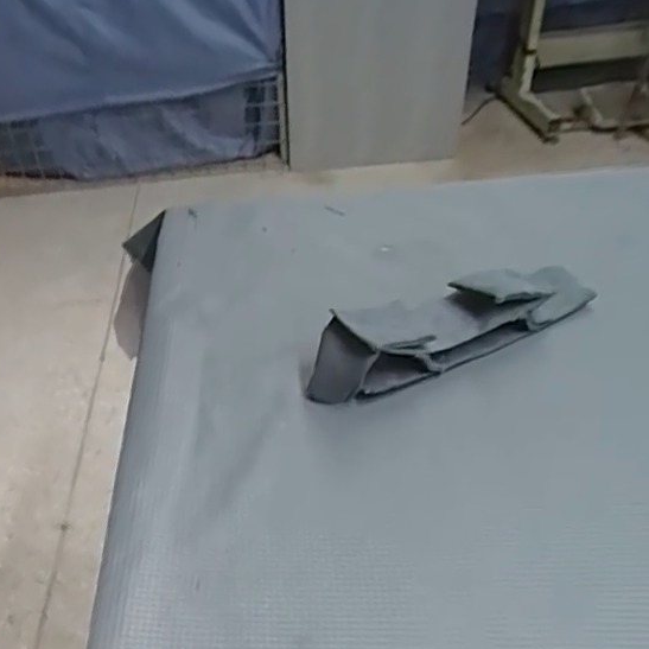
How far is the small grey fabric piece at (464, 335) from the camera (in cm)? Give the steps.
Edges: (312, 372), (596, 295)
Real span ~ 18.5 cm
Span in the image = sqrt((596 - 312)**2 + (372 - 295)**2) = 294 px
Focal length ~ 680 px
Depth = focal length * real span / span in the image = 680 * 18.5 / 294 = 42.8 cm
